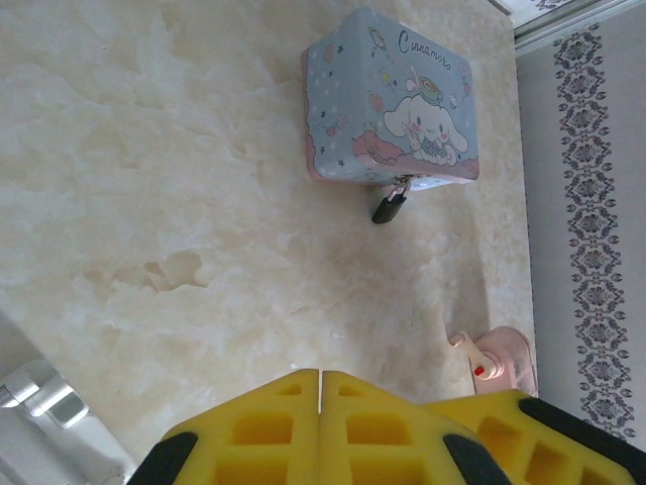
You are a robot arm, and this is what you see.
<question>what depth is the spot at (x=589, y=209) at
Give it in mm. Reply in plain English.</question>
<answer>From where the picture was taken, the spot at (x=589, y=209) is about 653 mm away.</answer>
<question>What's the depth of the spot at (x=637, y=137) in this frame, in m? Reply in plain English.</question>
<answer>From where the picture was taken, the spot at (x=637, y=137) is about 0.608 m away.</answer>
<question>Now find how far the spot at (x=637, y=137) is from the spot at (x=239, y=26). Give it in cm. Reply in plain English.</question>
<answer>The straight-line distance between the spot at (x=239, y=26) and the spot at (x=637, y=137) is 62.8 cm.</answer>
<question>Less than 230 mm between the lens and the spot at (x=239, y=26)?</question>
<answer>Nope</answer>
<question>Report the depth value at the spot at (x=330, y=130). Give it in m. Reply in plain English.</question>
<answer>Relative to the camera, the spot at (x=330, y=130) sits at a depth of 0.336 m.</answer>
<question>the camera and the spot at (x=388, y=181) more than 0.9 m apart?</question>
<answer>Nope</answer>
